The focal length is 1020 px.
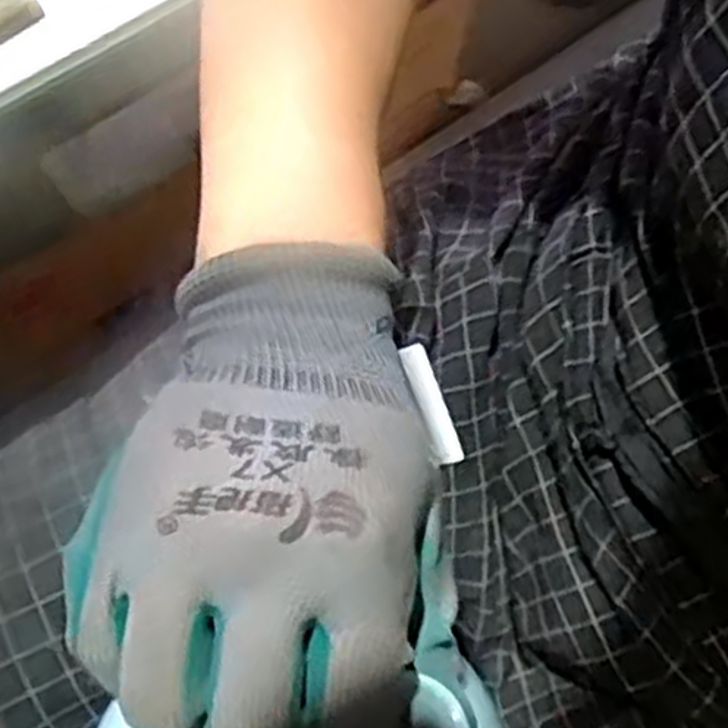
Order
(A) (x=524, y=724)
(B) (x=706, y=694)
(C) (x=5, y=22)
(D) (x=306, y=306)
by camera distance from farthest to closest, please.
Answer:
(C) (x=5, y=22) > (A) (x=524, y=724) > (B) (x=706, y=694) > (D) (x=306, y=306)

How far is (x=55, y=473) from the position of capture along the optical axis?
1.337ft

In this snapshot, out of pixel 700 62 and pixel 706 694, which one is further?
pixel 706 694

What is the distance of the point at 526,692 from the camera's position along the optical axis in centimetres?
47.0

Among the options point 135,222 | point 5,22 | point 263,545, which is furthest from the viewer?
point 135,222

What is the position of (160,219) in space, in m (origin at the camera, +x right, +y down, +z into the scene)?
(-0.167, -0.119, 0.825)

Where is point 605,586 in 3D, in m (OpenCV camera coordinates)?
(0.096, 0.089, 0.418)

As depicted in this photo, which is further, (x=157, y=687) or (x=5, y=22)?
(x=5, y=22)

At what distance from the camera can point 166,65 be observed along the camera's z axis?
1.923ft

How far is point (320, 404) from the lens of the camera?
273mm

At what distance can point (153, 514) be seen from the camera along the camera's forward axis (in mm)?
253

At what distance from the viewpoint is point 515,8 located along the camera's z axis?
1.143 m

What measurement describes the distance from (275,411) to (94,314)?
25.65 inches

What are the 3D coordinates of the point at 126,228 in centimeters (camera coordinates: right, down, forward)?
(-19.1, -10.9, 80.5)

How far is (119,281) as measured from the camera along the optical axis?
86.4cm

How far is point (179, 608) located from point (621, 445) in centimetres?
20.9

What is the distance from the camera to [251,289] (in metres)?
0.294

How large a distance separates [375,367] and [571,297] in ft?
0.525

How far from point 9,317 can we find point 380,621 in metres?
0.640

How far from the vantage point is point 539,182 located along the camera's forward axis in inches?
18.71

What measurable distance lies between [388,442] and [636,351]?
157 mm

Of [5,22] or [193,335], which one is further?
[5,22]
